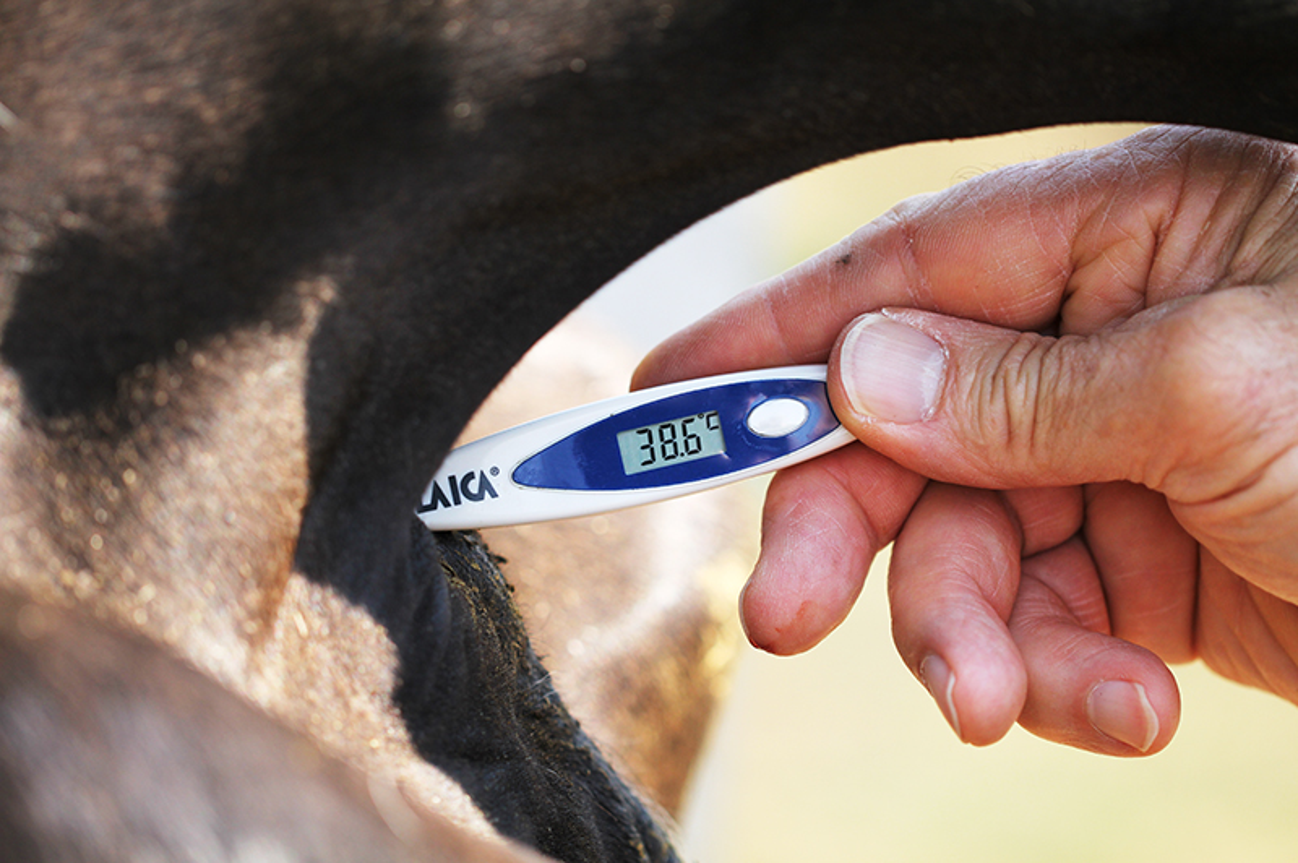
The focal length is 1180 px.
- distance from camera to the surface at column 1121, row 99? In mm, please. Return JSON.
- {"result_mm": 146}
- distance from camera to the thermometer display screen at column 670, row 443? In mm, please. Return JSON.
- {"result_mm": 212}
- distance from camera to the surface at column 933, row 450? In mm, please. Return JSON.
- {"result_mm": 212}
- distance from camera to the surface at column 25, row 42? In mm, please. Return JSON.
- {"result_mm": 130}
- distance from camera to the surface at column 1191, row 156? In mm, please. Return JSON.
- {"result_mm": 198}
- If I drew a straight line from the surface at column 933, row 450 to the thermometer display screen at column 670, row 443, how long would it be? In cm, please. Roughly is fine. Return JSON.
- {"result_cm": 5}
